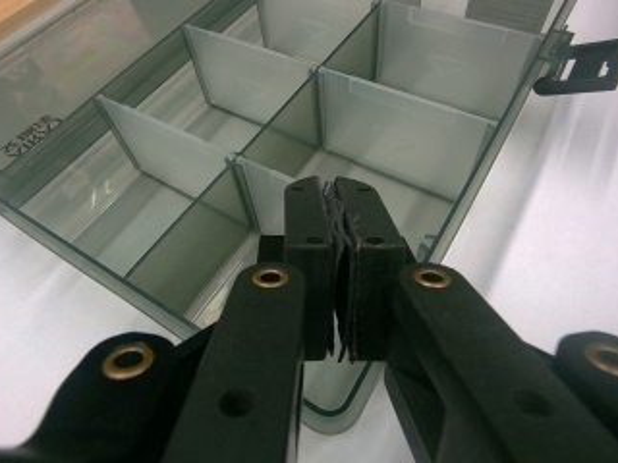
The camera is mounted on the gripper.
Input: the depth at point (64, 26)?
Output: 252 mm
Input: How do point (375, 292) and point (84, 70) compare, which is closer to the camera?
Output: point (375, 292)
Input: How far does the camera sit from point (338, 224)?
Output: 95 mm
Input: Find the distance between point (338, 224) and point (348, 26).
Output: 126 mm
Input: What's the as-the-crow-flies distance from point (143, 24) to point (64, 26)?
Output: 51 mm
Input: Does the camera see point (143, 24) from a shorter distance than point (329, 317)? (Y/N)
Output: N
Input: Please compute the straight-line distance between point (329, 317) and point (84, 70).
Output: 219 mm
